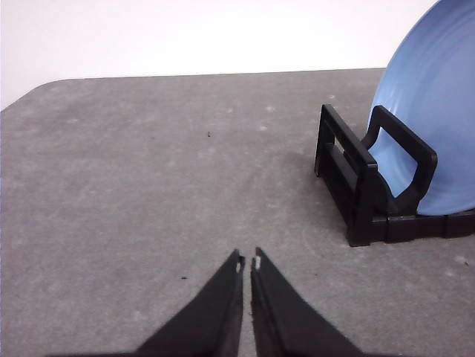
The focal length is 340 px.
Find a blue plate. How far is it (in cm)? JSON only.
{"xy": [426, 87], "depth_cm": 33.4}
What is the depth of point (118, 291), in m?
0.251
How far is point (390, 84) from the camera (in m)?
0.364
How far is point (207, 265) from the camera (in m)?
0.270
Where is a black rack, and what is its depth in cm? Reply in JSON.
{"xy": [376, 216], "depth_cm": 28.0}
